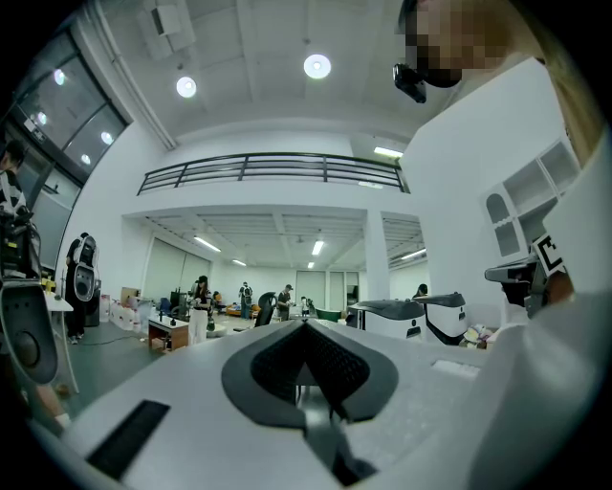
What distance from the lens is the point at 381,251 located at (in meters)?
1.930

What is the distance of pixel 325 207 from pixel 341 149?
75.89 inches

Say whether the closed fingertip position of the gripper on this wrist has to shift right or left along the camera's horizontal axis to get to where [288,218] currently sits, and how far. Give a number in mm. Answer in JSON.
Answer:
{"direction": "left", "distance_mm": 370}

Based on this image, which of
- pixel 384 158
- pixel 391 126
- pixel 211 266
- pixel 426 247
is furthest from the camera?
pixel 211 266

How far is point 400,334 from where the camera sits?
84.2 centimetres

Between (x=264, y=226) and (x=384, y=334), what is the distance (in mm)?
3114

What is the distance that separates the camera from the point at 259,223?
320.2 centimetres

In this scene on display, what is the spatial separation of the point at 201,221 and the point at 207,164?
137.6 cm

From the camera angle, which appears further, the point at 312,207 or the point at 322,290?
the point at 322,290

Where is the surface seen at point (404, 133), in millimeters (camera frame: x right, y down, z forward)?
(2696, -3039, 2879)

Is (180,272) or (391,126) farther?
(180,272)

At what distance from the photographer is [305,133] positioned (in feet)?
10.161

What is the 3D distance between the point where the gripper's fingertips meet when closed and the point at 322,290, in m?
7.524

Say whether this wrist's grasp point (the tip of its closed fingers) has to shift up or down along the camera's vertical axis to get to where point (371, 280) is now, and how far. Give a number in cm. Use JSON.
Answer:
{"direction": "down", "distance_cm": 45.5}

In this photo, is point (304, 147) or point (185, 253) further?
point (185, 253)

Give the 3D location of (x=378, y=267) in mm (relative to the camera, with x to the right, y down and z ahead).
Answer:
(1005, 307, 1870)

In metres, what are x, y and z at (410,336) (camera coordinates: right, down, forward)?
(0.795, 0.689, 0.844)

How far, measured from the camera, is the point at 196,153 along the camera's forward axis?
2918 millimetres

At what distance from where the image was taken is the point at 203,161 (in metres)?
2.587

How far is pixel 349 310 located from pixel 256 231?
3009 millimetres

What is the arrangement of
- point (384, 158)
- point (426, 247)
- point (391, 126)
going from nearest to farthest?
1. point (426, 247)
2. point (391, 126)
3. point (384, 158)

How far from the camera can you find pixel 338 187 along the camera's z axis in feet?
7.160

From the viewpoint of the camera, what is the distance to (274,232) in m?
3.633

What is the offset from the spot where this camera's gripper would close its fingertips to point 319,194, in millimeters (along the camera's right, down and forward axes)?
(211, -830, 2032)

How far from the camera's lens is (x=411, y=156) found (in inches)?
83.10

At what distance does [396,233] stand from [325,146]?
277.8cm

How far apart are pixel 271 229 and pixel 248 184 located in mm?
1441
